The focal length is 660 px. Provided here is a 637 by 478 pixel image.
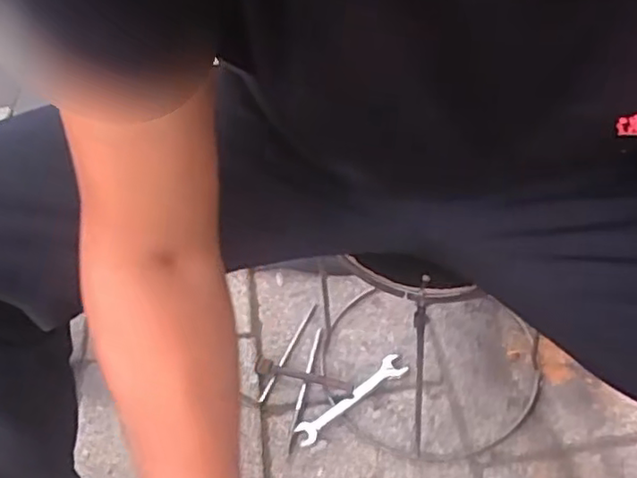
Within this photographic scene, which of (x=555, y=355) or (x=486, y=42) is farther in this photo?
(x=555, y=355)

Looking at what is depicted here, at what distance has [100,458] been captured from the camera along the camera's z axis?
82.6 centimetres

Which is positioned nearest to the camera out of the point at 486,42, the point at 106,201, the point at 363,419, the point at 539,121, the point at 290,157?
the point at 486,42

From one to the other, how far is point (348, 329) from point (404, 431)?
173mm

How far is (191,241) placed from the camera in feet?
1.35

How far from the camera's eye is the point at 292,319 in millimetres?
947

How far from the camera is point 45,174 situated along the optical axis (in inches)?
19.16

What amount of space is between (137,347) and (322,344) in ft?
1.76

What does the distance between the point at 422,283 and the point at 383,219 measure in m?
0.12

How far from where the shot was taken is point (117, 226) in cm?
37.8

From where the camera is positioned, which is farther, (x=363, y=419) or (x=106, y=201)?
(x=363, y=419)

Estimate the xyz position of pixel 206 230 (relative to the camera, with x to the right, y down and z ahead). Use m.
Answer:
(-0.072, -0.005, 0.419)

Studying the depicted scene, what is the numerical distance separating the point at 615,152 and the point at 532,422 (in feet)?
1.90

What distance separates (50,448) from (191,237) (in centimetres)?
26.1

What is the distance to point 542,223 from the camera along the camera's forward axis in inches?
18.46

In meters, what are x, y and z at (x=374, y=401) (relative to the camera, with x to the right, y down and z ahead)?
(0.073, 0.211, 0.851)

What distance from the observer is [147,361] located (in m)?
0.40

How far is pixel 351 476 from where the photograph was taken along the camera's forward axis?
78.4 cm

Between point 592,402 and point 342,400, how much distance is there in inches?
12.36

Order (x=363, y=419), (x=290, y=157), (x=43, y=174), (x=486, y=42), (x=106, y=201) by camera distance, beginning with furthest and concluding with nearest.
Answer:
(x=363, y=419), (x=43, y=174), (x=290, y=157), (x=106, y=201), (x=486, y=42)

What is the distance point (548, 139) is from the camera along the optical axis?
30.1 centimetres

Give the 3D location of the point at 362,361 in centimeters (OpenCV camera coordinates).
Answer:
(6.0, 16.7, 89.6)

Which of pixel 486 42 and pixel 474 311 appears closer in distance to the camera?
pixel 486 42
